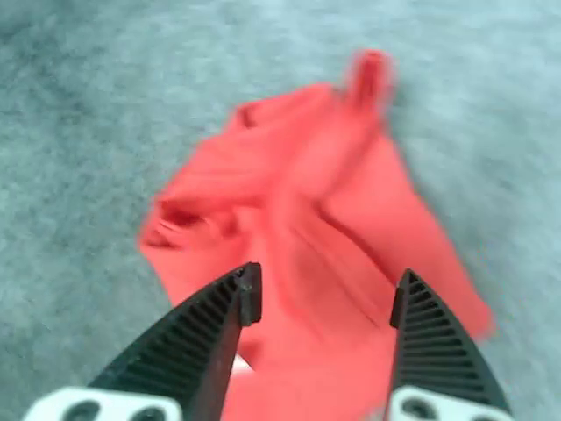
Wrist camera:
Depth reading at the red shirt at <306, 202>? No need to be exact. approximately 19cm
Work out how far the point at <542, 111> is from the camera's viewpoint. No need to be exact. approximately 20cm
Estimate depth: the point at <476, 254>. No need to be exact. approximately 21cm
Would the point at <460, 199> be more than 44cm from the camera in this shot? no
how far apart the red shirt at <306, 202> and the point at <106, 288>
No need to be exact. approximately 11cm
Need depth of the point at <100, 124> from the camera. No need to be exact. approximately 19cm
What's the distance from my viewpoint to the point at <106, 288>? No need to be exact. approximately 20cm
